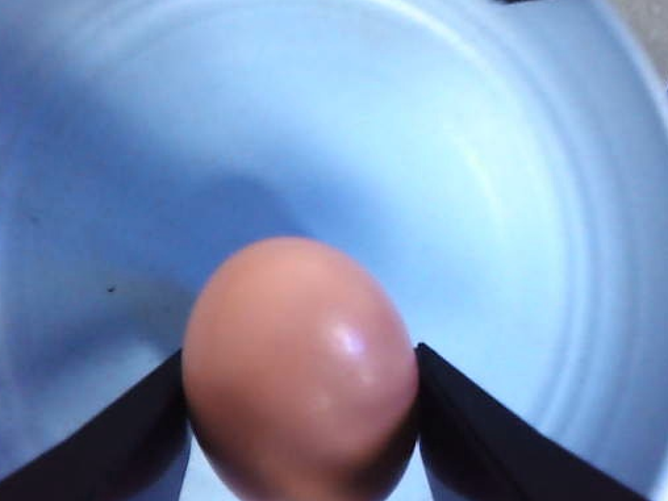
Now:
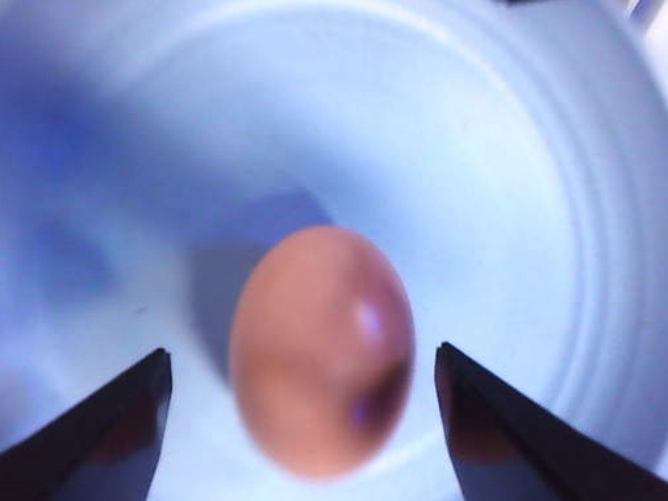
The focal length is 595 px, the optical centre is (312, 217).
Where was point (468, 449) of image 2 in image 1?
on the gripper
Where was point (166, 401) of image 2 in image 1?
on the gripper
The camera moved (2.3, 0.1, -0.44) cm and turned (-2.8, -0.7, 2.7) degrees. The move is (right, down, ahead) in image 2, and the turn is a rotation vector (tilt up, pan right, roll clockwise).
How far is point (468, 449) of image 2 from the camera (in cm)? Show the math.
Match in image 1: it moves with the camera, so can't triangulate
Depth by eye ≈ 10.6 cm
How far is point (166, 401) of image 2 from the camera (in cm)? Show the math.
Match in image 1: it moves with the camera, so can't triangulate
Depth by eye ≈ 11.9 cm
